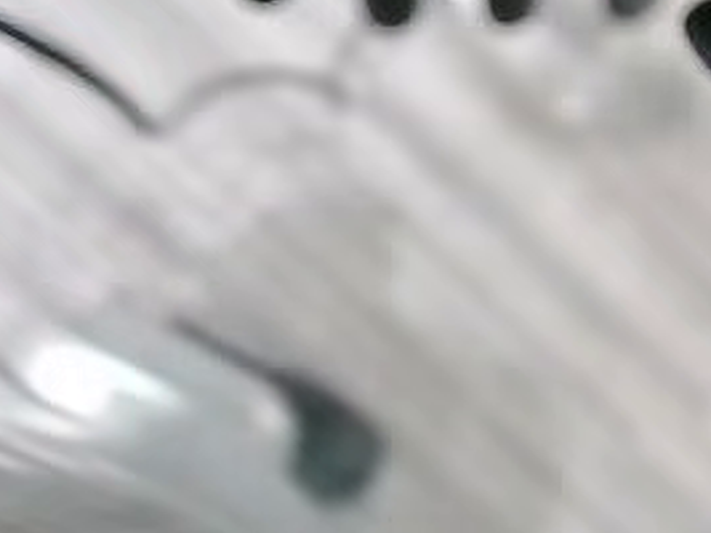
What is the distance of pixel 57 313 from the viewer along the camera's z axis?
0.564 m

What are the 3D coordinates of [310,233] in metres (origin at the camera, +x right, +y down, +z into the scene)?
(-0.031, -0.026, 0.611)

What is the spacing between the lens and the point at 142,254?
581mm

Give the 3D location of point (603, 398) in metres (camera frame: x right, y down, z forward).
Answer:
(0.203, 0.105, 0.654)

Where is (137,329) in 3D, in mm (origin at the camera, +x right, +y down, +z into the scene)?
(-147, 41, 577)

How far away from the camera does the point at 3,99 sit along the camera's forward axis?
0.560m

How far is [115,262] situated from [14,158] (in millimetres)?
97

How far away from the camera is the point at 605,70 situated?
683 millimetres

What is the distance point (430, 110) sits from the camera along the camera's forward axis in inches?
25.24

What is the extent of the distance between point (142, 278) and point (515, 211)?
293 mm

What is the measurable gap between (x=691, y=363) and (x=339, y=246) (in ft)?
1.040

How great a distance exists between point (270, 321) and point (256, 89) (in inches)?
6.86

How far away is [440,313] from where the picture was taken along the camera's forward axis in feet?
2.067

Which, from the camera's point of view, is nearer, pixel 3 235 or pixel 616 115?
pixel 3 235

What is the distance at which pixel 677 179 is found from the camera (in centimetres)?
68.9

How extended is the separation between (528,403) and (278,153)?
0.276 metres

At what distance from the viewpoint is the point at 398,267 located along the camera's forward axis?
0.625 meters

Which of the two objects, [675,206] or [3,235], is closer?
[3,235]

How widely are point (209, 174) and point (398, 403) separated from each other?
0.220m

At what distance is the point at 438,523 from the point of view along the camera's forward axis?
0.615m

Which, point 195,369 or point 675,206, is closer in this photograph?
point 195,369
